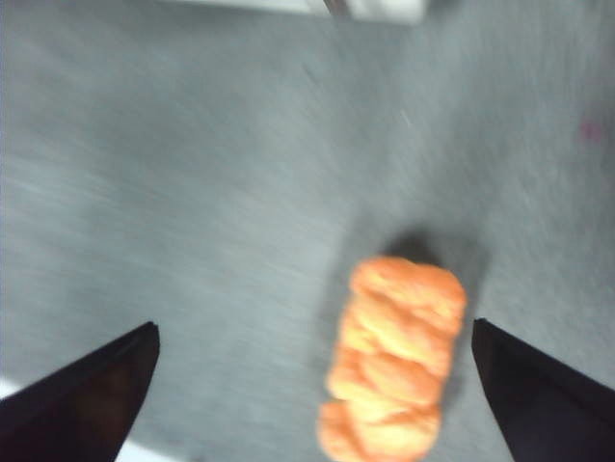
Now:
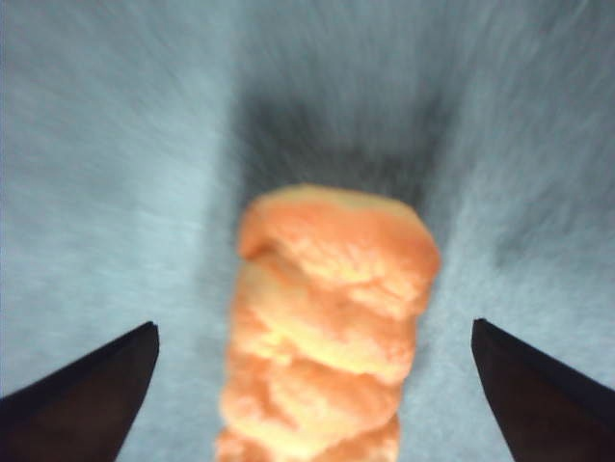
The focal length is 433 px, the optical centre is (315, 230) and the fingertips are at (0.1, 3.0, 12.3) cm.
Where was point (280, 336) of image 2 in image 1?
[371, 334]
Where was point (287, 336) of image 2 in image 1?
[376, 334]
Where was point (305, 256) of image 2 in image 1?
[389, 287]
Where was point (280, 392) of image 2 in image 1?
[367, 367]
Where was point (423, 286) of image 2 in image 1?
[455, 309]
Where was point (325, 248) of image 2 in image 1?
[401, 283]
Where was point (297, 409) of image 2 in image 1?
[376, 378]
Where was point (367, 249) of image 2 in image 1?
[424, 285]
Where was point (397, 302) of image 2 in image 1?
[440, 319]
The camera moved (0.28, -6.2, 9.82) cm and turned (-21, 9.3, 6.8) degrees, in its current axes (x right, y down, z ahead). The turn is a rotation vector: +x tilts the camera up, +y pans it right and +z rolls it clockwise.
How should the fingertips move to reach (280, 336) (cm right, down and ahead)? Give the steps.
Same point in image 1: (371, 334)
Lens distortion: small
Without the rotation = (371, 334) rotated by (21, -9.3, -6.8) degrees = (302, 170)
Disparity in y = 170 - 336 = -166 px
Pixels from centre = 170 - 230 = -60 px
Depth = (focal length × move down - pixels from centre × move ahead) / disparity = (433 × (-6.2) - (-60) × 9.82) / (-166) = (-2684.6 - (-589.2)) / (-166) = -2095.4 / (-166) = 12.6 cm
Right of the camera = (x - centre x) × depth / focal length = (280 - 315) × 12.6 / 433 = -1.0 cm
Down from the camera = (y - centre y) × depth / focal length = (336 - 230) × 12.6 / 433 = 3.1 cm
Offset = (right, down, depth) - fingertips = (-1.0, 3.1, 12.6) - (0.1, 3.0, 12.3) = (-1.1, 0.1, 0.3) cm
If I closed now, would that point be between the fingertips? yes
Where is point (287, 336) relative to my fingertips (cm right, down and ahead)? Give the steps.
Same point in image 1: (376, 334)
Lens distortion: small
Without the rotation = (376, 334) rotated by (21, -9.3, -6.8) degrees = (306, 169)
Disparity in y = 169 - 336 = -167 px
Pixels from centre = 169 - 230 = -61 px
Depth = (focal length × move down - pixels from centre × move ahead) / disparity = (433 × (-6.2) - (-61) × 9.82) / (-167) = (-2684.6 - (-599.02)) / (-167) = -2085.58 / (-167) = 12.5 cm
Right of the camera = (x - centre x) × depth / focal length = (287 - 315) × 12.5 / 433 = -0.8 cm
Down from the camera = (y - centre y) × depth / focal length = (336 - 230) × 12.5 / 433 = 3.1 cm
Offset = (right, down, depth) - fingertips = (-0.8, 3.1, 12.5) - (0.1, 3.0, 12.3) = (-0.9, 0.1, 0.2) cm
If I closed now, would that point be between the fingertips? yes
